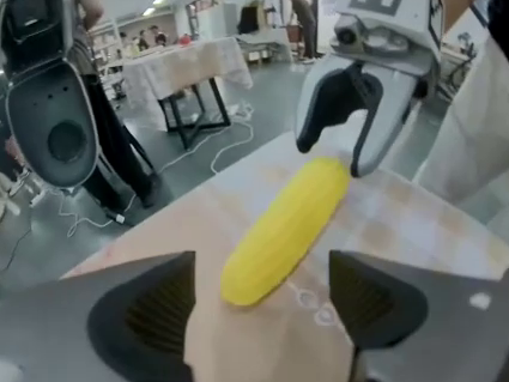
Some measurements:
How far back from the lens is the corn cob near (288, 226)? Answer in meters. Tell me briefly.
Looking through the camera, the corn cob near (288, 226) is about 0.136 meters away.
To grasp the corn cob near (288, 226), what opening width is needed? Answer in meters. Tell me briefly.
The real width of the corn cob near (288, 226) is roughly 0.050 meters.
